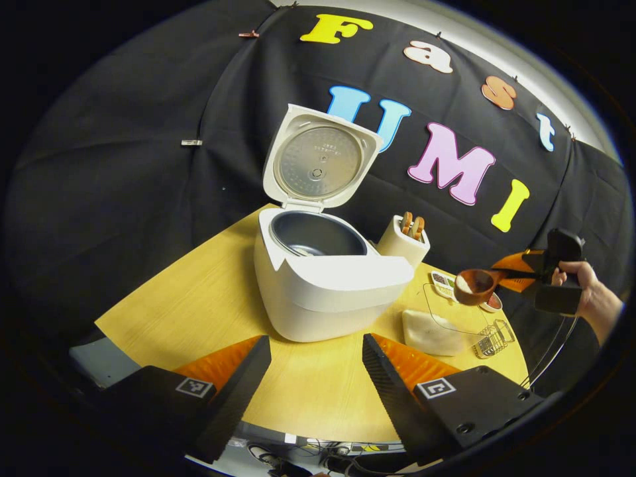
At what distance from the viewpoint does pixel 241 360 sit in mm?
102

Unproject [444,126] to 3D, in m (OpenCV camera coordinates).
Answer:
(0.507, -0.511, 0.617)

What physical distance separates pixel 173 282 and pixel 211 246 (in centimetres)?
17.0

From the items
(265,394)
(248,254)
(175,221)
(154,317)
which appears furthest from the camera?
(175,221)

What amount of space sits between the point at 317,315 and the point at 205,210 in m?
0.811

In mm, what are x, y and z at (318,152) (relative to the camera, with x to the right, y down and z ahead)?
(1, -205, 413)

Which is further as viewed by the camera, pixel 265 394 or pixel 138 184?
pixel 138 184

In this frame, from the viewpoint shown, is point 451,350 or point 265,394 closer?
point 265,394

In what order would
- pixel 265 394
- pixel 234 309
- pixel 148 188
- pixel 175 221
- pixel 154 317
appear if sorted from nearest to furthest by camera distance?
pixel 265 394 < pixel 154 317 < pixel 234 309 < pixel 148 188 < pixel 175 221

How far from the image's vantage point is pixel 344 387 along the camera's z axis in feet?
0.879

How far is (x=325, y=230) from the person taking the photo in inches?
19.65

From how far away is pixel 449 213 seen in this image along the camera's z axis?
779 mm

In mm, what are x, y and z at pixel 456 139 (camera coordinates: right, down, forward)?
(559, -457, 630)

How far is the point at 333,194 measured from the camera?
509mm

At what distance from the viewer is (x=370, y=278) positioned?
27.4 cm

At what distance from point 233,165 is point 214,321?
0.713 meters

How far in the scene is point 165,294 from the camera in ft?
1.040

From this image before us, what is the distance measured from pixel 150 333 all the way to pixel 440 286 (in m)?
0.826

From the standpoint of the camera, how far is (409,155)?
716 mm

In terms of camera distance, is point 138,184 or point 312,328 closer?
point 312,328

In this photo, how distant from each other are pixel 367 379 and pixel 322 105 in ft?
3.127

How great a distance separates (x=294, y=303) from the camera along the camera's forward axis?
0.260 meters

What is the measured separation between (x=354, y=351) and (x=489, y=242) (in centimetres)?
91.0
